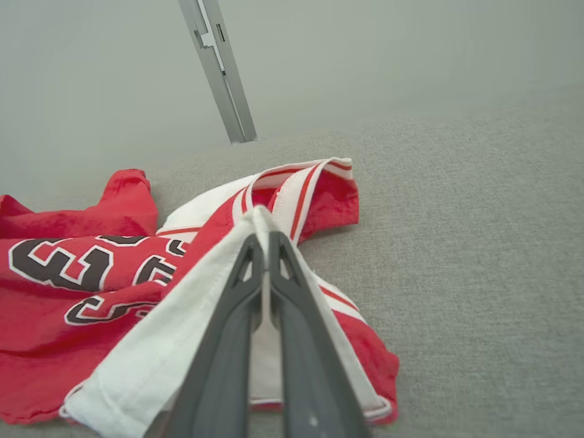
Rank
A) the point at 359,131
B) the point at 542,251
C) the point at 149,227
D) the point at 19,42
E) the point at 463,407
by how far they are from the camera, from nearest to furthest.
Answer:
the point at 463,407, the point at 542,251, the point at 149,227, the point at 359,131, the point at 19,42

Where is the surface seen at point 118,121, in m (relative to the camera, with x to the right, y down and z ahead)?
(-0.463, -0.262, 0.745)

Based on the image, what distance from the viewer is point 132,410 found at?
0.378 ft

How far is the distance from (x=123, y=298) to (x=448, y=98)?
2.479 feet

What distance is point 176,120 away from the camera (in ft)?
2.44

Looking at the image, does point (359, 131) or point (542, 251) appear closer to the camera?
point (542, 251)

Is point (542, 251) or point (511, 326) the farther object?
point (542, 251)

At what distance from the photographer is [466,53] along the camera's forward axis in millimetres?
643

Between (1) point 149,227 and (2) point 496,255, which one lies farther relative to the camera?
(1) point 149,227

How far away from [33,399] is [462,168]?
0.35 m

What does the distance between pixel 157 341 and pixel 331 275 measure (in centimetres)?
12.0

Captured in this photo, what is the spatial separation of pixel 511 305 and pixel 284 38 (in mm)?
640

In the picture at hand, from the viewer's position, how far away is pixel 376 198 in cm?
25.7

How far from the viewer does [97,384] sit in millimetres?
121

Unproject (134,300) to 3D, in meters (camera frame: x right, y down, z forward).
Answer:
(-0.097, 0.051, 0.175)

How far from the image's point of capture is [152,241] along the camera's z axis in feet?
0.68

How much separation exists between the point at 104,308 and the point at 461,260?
225mm

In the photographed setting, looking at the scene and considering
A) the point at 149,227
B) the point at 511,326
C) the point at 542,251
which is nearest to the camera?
the point at 511,326

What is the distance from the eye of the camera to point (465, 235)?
0.21 m

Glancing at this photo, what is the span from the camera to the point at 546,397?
0.455 ft

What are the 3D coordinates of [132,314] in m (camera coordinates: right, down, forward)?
(-0.102, 0.062, 0.181)

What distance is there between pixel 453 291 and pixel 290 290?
140 millimetres

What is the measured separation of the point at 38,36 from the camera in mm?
615
